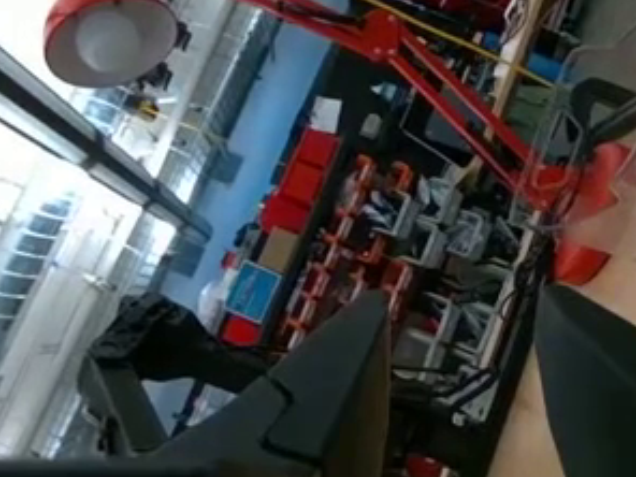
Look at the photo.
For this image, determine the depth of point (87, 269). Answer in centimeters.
It's 491.4 cm away.
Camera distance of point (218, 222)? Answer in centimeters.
Looks like 495.4 cm.
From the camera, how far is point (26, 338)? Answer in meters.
4.650 m.
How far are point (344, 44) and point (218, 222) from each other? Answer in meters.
4.319 m
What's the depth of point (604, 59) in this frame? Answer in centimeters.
75.8 cm.
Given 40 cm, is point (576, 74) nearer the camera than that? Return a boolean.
False
